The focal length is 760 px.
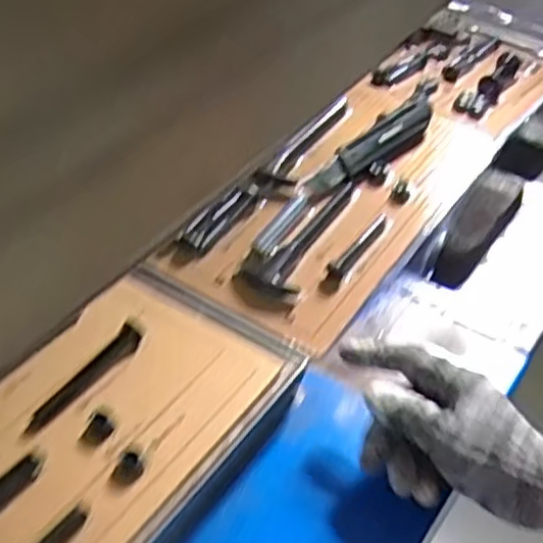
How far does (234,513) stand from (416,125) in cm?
43.2

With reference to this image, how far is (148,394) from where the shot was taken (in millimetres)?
500

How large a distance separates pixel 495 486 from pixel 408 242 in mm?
278

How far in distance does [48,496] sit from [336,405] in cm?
20.6

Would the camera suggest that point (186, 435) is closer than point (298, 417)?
Yes

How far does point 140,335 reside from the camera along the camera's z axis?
53.3 cm

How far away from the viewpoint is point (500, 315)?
2.049 ft

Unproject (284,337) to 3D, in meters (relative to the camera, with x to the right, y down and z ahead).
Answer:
(0.010, 0.051, 0.583)

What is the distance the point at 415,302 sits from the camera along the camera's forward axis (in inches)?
24.88

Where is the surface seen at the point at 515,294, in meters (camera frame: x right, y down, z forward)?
(0.211, 0.020, 0.640)

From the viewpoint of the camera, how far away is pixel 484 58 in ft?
2.986

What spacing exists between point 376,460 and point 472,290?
221 millimetres

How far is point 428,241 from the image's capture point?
2.110 ft

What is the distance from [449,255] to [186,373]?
26.1 cm

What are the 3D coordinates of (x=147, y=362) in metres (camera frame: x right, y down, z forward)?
(-0.083, 0.062, 0.520)

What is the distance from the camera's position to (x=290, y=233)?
2.162 feet

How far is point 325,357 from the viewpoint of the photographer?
572mm

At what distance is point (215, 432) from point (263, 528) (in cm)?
6.7

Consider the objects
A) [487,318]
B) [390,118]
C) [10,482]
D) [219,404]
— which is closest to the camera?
[10,482]

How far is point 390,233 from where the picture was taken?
2.152 ft

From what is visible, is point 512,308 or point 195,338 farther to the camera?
point 512,308

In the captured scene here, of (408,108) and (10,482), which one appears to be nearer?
(10,482)

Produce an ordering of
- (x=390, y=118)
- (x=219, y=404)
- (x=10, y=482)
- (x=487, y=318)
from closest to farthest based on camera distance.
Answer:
(x=10, y=482) < (x=219, y=404) < (x=487, y=318) < (x=390, y=118)
